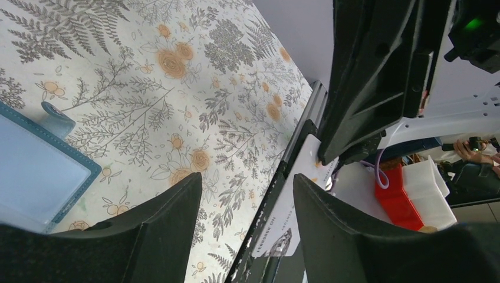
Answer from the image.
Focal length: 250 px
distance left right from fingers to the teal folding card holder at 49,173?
Best guess: 0.16 metres left.
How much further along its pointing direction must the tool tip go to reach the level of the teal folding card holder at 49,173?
Close to 0.03 metres.
